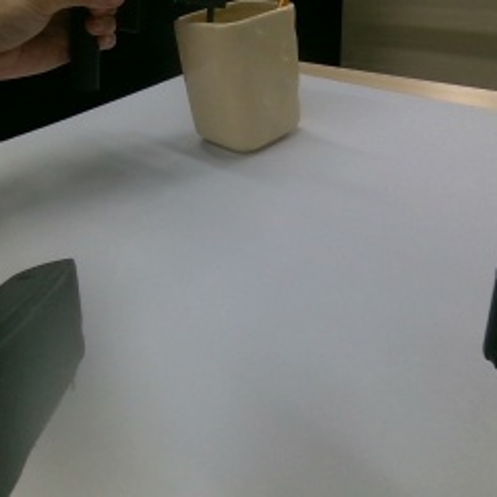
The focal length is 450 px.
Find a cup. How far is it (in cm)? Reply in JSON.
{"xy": [239, 54], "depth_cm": 34.7}
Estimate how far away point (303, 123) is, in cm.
44.0
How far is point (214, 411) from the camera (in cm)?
20.1
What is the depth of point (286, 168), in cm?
37.1
